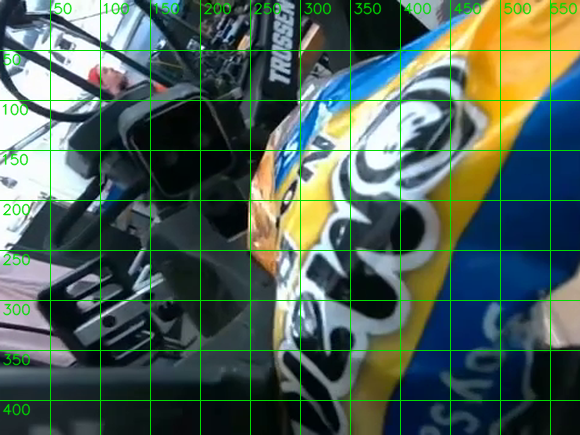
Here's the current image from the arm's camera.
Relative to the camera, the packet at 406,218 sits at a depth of 5.6 centimetres.
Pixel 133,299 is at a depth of 19.7 centimetres.
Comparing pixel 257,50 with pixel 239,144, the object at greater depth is pixel 257,50.
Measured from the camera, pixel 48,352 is 45.9 centimetres away.
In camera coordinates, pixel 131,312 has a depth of 19.6 centimetres.
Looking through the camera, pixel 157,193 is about 19.0 centimetres away.
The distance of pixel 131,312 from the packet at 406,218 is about 17.6 centimetres.
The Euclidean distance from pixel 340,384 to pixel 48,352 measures 50.7 centimetres.
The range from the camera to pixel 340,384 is 6.1 centimetres.
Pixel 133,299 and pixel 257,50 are 22.3 centimetres apart.
